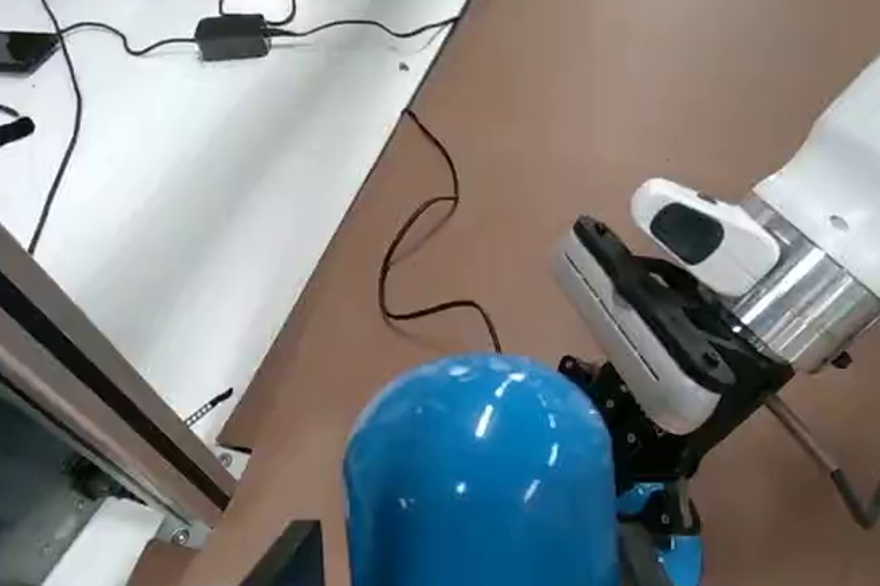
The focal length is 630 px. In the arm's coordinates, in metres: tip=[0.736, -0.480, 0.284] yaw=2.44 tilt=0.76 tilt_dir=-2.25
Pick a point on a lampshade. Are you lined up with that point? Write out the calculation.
Lampshade: at (478, 522)
Where the gripper would land if it went straight down: (470, 541)
Gap right in the picture ≈ 0.006 m
Gap up in the picture ≈ -0.012 m (measured parallel to the ground, though from here the point appears above the landing spot)
Picture right, in the arm's axes = (cos(yaw), sin(yaw)) = (cos(2.44), sin(2.44)) = (-0.764, 0.645)
Picture up, in the arm's axes = (-sin(yaw), cos(yaw)) = (-0.645, -0.764)
Move = gap right × picture right + gap up × picture up = 0.006 × (-0.764, 0.645) + (-0.012) × (-0.645, -0.764) = (0.003, 0.013) m
Target = tip + move = (0.736, -0.480) + (0.003, 0.013) = (0.739, -0.467) m
Length of the move = √(0.003² + 0.013²) = 0.013 m
Lined up (within 0.02 m)? 0.013 < 0.02, so yes
